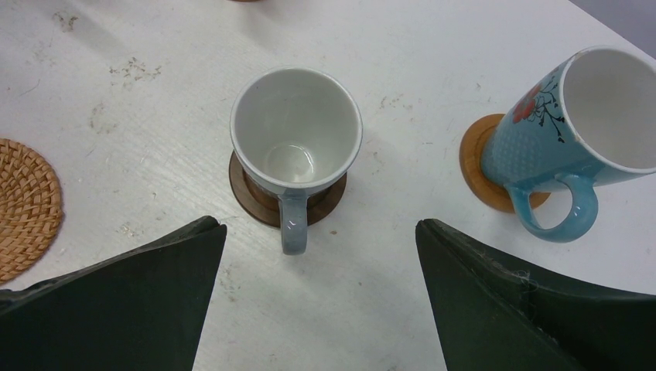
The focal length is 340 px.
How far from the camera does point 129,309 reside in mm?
79

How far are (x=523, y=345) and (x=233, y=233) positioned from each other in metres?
0.205

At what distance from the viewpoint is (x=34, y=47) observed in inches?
10.12

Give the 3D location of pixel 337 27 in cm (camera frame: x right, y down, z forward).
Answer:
(1.1, -14.5, 30.7)

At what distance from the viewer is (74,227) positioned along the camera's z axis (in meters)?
0.229

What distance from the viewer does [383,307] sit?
24.8cm

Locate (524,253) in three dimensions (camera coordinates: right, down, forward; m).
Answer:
(0.165, 0.057, 0.277)

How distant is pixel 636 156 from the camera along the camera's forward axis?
0.676 ft

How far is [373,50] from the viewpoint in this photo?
1.006 feet

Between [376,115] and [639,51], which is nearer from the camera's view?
[376,115]

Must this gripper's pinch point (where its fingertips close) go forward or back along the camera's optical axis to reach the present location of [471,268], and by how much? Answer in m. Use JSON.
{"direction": "back", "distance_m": 0.052}

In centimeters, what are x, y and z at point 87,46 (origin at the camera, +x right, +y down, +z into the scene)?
(-19.0, -11.0, 26.4)

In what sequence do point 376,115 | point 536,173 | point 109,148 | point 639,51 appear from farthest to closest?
point 639,51 > point 376,115 > point 109,148 > point 536,173

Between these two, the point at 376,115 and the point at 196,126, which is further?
the point at 376,115

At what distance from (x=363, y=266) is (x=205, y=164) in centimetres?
14.3

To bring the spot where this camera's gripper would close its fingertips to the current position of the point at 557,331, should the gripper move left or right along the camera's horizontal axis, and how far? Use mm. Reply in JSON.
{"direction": "right", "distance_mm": 46}

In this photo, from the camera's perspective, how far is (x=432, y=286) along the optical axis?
5.22 inches

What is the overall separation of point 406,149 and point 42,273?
27.9 cm

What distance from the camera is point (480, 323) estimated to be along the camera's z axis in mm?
92

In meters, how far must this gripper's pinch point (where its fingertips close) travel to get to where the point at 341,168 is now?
0.036

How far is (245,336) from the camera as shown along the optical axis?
228 mm

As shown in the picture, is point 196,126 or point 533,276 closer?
point 533,276

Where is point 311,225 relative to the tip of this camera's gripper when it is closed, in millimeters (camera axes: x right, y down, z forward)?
(-8, 12, 106)

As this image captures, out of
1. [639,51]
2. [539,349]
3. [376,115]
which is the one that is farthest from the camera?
[639,51]

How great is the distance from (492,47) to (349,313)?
0.287 meters

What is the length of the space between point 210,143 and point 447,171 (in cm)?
19.6

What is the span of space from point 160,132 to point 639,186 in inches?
16.88
